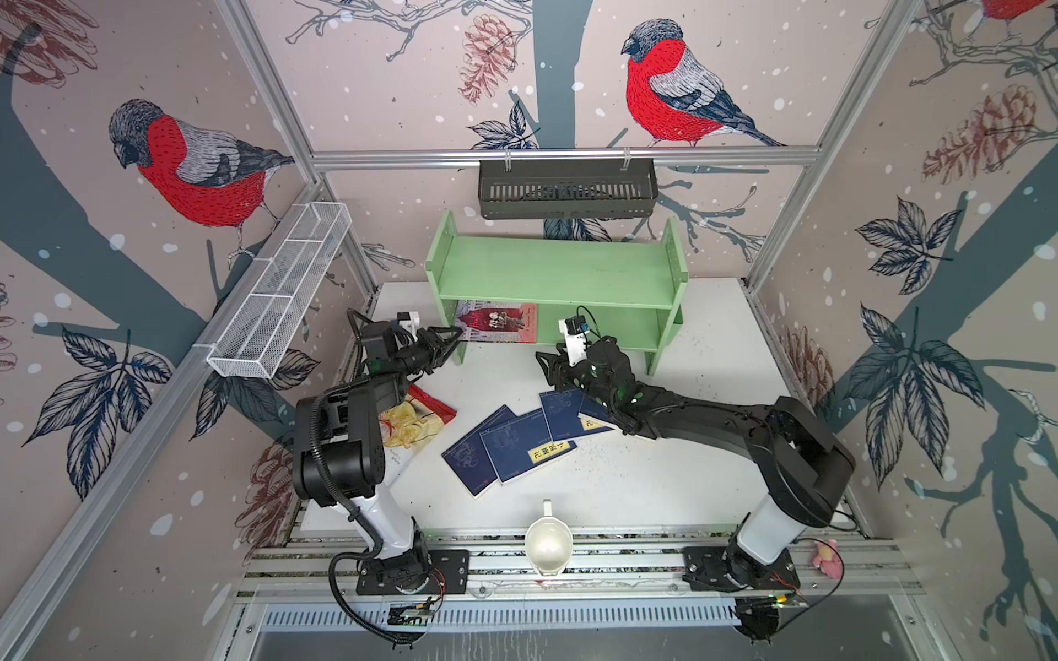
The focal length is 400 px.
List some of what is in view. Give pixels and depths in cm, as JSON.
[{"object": "aluminium mounting rail", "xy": [827, 568], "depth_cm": 72.9}, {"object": "white ceramic pitcher", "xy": [549, 540], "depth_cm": 76.6}, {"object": "white wire mesh tray", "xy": [265, 318], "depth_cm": 74.4}, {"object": "black hanging slotted basket", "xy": [508, 188], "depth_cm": 95.3}, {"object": "leftmost blue book", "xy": [468, 458], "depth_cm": 87.6}, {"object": "pink small toy", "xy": [826, 557], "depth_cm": 73.8}]
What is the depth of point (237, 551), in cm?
73.5
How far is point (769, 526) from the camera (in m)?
0.563
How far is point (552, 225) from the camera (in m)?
1.122
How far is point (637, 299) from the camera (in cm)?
81.5
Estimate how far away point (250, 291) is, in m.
0.722
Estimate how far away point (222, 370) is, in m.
0.651
